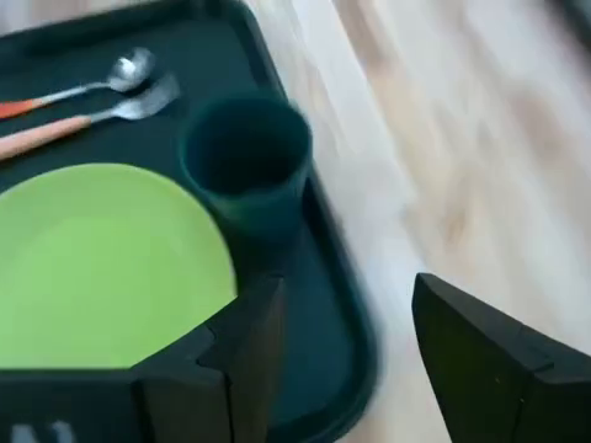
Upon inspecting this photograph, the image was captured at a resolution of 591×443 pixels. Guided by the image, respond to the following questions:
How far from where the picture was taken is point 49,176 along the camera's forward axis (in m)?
0.340

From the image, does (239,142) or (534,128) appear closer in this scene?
(239,142)

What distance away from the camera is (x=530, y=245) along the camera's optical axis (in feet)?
1.081

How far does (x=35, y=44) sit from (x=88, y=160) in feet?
0.507

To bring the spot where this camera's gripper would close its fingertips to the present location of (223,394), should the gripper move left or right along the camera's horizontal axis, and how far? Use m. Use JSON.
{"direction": "left", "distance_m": 0.025}

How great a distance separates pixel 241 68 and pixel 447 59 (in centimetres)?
21.0

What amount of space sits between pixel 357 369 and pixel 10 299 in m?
0.277

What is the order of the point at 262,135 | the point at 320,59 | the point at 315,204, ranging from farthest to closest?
the point at 320,59 > the point at 315,204 > the point at 262,135

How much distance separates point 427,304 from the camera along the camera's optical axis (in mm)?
92

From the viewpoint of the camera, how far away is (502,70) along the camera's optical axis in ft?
1.306

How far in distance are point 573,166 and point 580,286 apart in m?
0.112

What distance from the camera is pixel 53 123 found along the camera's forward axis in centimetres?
38.2

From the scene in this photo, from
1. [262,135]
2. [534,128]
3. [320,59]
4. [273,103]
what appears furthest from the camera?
[320,59]

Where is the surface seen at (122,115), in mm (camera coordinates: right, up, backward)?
(-166, 103, -393)

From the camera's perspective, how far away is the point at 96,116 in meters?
0.392

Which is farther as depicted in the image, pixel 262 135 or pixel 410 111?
pixel 410 111

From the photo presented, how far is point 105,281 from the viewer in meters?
0.327

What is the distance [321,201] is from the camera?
328mm

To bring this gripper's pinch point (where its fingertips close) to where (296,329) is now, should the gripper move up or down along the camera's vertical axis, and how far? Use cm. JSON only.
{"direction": "down", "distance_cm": 6.4}

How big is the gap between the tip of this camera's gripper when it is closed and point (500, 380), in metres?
0.049

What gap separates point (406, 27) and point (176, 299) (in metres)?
0.359

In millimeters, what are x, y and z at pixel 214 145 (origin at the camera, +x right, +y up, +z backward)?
(-55, 52, -279)

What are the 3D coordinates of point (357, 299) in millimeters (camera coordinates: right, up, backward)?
(45, -56, -287)

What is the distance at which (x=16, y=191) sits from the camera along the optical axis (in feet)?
1.104

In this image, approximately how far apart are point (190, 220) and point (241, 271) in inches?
2.28

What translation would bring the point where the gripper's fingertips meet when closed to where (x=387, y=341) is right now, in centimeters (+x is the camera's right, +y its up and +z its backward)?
(5.6, -7.2, -19.7)

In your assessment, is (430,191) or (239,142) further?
(430,191)
